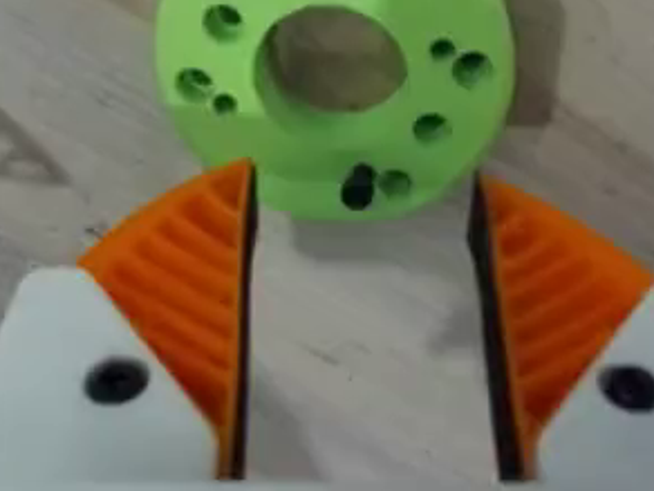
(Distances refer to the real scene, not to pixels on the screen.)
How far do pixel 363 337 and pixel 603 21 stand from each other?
12.6 cm

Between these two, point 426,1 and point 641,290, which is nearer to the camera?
point 641,290

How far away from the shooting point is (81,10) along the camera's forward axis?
216 mm

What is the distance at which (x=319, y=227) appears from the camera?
248mm

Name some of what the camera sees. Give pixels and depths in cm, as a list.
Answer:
- lime-green disc (334,45): 21.0 cm

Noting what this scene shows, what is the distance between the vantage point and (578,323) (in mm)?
133

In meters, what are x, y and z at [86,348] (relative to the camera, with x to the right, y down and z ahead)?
(-0.035, 0.015, 0.124)

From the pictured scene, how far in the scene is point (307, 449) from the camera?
1.006ft

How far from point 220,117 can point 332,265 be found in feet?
0.226

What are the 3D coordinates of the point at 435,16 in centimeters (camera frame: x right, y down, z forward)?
(2.5, -5.3, 18.4)

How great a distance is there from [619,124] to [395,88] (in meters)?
0.061

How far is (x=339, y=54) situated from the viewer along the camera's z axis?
0.693ft

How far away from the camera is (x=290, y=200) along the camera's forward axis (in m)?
0.220

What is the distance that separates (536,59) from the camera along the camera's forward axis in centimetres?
20.7

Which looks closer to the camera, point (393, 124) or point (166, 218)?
point (166, 218)

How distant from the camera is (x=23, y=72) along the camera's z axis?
229mm

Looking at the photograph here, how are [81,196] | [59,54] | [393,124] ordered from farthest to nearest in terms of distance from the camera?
[81,196], [59,54], [393,124]
